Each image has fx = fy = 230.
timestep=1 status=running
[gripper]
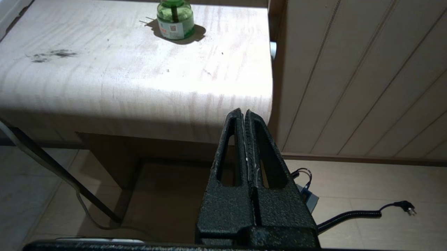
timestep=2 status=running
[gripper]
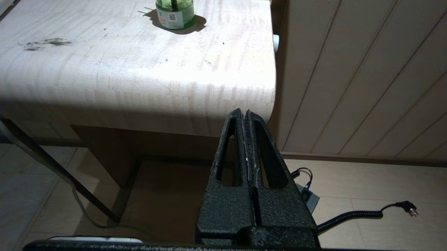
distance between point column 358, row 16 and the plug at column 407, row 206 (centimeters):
77.4
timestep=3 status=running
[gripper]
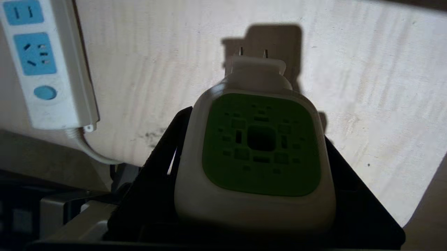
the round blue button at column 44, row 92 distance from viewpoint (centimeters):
21.1
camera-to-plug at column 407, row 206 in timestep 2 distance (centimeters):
83.9
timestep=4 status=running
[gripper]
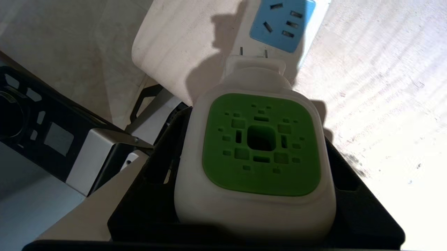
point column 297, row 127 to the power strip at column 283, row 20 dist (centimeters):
10.7
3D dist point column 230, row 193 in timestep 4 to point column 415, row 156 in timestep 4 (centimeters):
19.6
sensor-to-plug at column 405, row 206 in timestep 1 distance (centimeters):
84.5
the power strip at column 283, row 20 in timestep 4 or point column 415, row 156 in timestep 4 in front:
power strip at column 283, row 20 in timestep 4
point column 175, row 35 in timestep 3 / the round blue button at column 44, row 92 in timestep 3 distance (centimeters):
13.4
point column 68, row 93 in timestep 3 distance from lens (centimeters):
21.2
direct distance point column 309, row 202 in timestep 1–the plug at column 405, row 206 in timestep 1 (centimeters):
36.6
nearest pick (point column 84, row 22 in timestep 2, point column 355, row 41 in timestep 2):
point column 84, row 22 in timestep 2
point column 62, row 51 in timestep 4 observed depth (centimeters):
116.4
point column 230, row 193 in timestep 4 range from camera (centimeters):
6.4
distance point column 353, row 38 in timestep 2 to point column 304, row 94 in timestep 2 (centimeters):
19.8
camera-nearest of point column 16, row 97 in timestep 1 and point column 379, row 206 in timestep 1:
point column 16, row 97 in timestep 1
